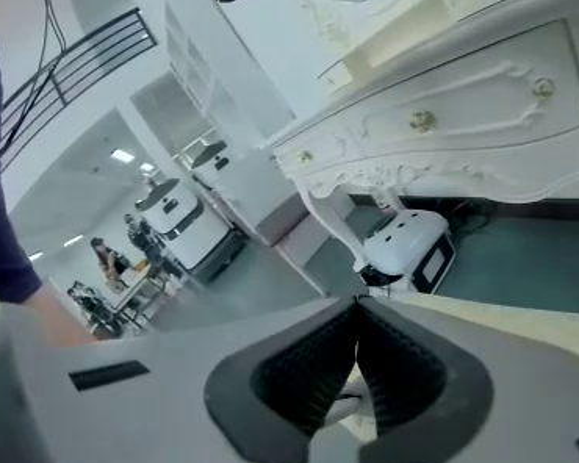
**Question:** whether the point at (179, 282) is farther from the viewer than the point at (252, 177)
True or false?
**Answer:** True.

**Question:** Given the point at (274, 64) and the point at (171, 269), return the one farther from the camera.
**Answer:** point at (171, 269)

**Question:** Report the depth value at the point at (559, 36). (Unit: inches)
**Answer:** 2.8

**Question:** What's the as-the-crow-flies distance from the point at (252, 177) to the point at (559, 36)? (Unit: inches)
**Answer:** 54.7

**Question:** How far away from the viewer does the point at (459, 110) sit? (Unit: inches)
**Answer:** 8.1

